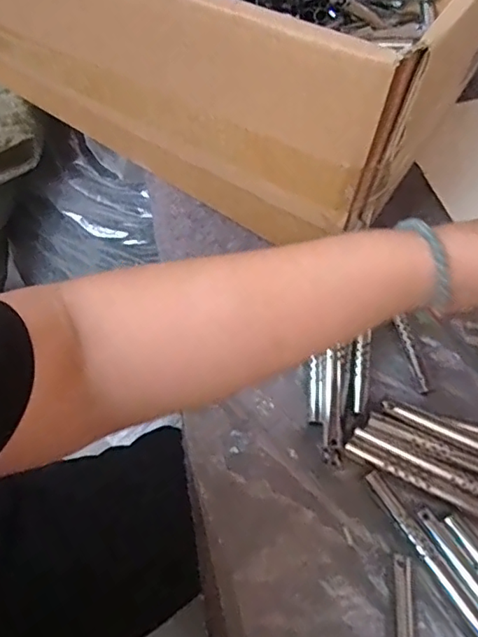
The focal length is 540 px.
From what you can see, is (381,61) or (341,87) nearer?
(381,61)

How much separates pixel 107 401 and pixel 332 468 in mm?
162

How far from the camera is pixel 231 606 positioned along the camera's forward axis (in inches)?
13.34

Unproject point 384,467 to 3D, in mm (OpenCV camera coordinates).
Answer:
(86, 86, 376)

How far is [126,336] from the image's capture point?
0.28 metres

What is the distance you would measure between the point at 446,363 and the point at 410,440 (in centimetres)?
6.8

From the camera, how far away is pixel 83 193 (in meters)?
0.62

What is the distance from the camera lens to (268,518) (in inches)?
13.94

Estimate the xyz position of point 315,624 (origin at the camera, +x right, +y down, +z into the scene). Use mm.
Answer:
(37, 160, 343)

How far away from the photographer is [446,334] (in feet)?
1.41

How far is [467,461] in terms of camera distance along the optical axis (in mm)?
376

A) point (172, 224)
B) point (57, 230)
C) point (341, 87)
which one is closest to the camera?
point (341, 87)

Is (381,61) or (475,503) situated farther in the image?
(475,503)

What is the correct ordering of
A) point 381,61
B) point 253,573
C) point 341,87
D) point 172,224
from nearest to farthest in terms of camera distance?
point 381,61
point 341,87
point 253,573
point 172,224

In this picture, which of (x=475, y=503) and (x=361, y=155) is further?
(x=475, y=503)

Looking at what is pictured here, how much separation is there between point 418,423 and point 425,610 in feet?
0.32

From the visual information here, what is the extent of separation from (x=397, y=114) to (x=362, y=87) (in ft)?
0.10

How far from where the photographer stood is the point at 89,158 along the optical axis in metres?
0.60

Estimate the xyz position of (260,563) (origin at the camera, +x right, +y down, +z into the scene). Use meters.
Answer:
(0.008, 0.133, 0.346)

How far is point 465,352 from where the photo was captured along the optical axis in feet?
1.40

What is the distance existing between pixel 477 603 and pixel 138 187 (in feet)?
1.55

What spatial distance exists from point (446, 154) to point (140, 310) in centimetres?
36.2

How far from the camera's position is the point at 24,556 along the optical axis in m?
0.49
